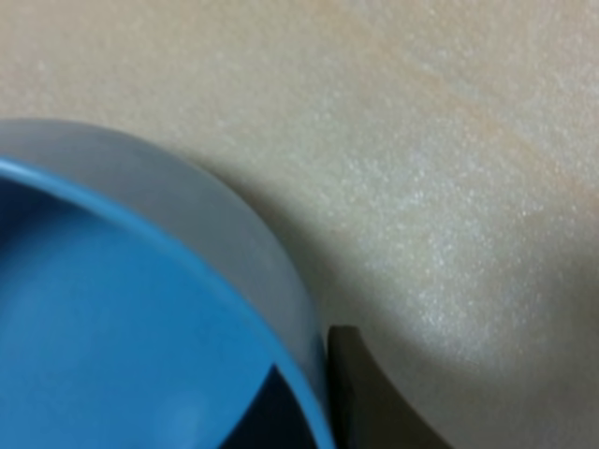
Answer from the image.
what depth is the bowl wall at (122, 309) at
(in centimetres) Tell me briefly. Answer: 13.7 centimeters, roughly.
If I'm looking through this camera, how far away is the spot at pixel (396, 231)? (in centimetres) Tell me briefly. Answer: Approximately 13.6 centimeters.
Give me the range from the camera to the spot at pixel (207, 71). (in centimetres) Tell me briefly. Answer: Roughly 13.1 centimeters from the viewpoint.
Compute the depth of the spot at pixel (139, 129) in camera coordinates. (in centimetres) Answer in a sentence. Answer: It's roughly 13.6 centimeters from the lens.
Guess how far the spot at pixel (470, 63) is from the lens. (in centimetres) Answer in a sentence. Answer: The camera is 12.4 centimeters from the spot at pixel (470, 63).
